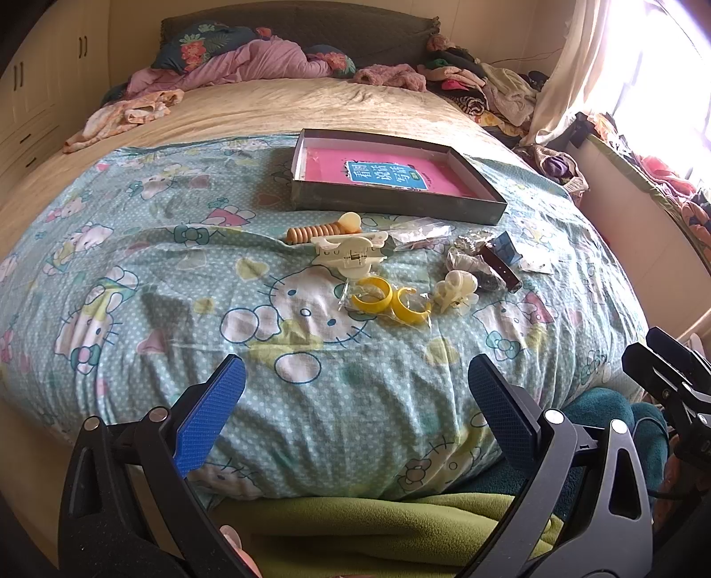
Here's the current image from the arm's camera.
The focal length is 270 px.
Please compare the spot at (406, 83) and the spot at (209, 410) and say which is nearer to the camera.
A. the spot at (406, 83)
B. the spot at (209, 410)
B
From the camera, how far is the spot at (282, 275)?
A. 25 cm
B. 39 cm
A
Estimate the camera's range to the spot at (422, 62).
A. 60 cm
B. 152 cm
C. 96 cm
B
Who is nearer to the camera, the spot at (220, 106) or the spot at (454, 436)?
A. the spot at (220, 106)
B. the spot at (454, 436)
B
